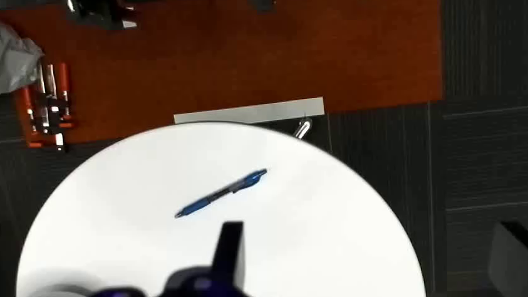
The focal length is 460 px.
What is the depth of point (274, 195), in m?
0.627
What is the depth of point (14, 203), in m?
1.430
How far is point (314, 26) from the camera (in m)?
1.300
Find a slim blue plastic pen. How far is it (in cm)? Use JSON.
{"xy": [222, 193], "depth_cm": 62.6}
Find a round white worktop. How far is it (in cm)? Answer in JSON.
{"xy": [95, 223], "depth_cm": 63.7}
